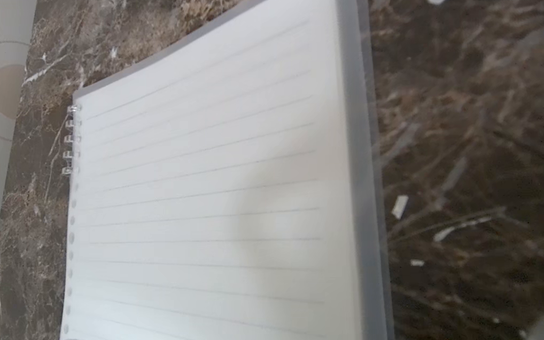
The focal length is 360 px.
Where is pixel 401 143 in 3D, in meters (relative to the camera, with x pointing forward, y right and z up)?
(0.111, 0.038, 0.008)

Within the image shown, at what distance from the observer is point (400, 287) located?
0.347 ft

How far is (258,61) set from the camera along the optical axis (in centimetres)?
14.5

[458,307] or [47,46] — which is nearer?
[458,307]

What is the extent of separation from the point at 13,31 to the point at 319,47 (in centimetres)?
39.7

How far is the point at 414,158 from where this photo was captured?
108mm

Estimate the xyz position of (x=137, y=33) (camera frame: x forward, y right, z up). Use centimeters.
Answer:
(20.7, -8.2, 7.7)

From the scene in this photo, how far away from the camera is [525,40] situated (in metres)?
0.097

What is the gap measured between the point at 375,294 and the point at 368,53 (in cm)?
7.0

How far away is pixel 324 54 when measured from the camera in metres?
0.129

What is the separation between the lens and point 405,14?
0.378 ft

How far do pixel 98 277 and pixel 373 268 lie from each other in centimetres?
15.5

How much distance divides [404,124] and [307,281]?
5.5 cm

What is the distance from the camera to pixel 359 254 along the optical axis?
0.112 m

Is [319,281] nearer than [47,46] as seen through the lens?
Yes

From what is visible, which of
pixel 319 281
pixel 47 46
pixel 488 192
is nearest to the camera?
pixel 488 192

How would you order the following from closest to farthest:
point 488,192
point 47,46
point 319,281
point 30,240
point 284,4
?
1. point 488,192
2. point 319,281
3. point 284,4
4. point 30,240
5. point 47,46

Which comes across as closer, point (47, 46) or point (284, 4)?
point (284, 4)

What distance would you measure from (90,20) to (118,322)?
19.8cm

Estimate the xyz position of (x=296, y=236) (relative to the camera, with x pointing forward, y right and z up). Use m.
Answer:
(0.124, 0.008, -0.021)

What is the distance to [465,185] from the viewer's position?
10.0cm

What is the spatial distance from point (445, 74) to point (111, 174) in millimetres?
173

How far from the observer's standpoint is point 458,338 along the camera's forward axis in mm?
97
